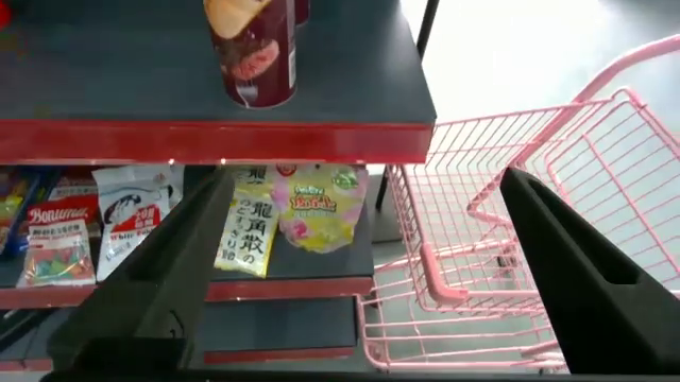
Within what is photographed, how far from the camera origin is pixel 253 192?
2.372ft

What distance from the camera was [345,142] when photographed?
32.4 cm

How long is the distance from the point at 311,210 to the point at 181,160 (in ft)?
1.02

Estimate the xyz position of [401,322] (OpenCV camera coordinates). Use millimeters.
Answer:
(203, 408, 1094)

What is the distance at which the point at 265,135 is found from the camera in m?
0.31

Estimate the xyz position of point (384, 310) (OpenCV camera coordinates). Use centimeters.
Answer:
(15.3, 38.0, 112.1)

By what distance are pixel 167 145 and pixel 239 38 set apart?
0.12 m

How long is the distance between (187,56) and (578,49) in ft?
8.59

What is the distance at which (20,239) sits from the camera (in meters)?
0.66

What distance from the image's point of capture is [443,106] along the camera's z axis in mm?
1856

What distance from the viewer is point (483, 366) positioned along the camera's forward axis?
40.28 inches

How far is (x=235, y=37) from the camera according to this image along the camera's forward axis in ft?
0.84

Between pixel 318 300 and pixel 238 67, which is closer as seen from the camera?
pixel 238 67

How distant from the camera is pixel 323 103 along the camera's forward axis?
32.3 cm

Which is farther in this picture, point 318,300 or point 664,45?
point 318,300

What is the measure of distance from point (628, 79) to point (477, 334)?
197.7cm

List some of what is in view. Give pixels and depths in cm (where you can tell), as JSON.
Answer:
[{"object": "pink wire cart", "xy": [434, 278]}, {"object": "maroon can", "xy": [255, 42], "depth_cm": 25.9}]

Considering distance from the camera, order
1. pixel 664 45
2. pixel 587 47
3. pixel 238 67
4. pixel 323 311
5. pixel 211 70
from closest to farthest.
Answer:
pixel 238 67 < pixel 211 70 < pixel 664 45 < pixel 323 311 < pixel 587 47
